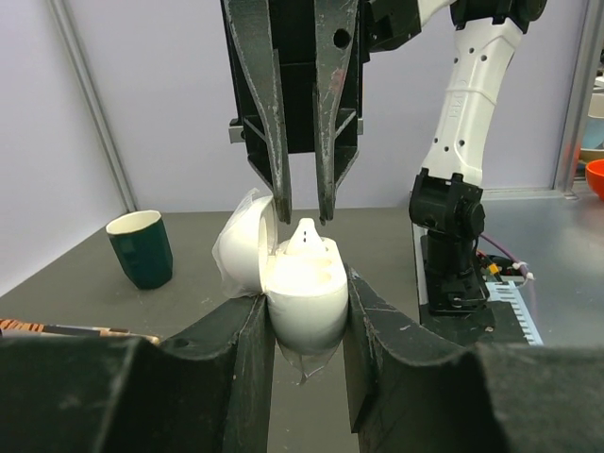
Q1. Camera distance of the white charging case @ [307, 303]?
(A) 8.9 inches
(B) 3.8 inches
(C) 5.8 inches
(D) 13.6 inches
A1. B

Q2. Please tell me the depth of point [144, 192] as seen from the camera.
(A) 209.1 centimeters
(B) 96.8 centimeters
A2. B

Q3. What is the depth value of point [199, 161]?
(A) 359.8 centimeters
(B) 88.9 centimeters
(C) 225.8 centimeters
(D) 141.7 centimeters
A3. B

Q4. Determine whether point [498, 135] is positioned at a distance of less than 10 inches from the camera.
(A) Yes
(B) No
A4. B

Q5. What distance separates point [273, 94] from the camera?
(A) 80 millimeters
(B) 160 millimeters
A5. B

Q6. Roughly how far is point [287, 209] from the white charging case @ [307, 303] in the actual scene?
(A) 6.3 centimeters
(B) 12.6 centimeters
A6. A

